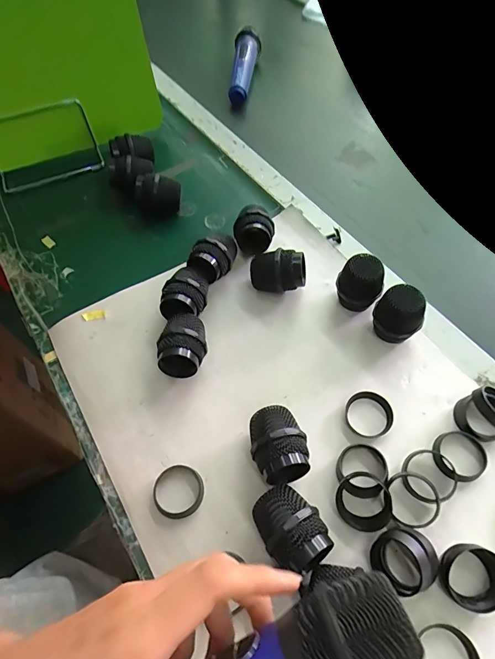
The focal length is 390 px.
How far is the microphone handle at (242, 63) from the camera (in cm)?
68.3
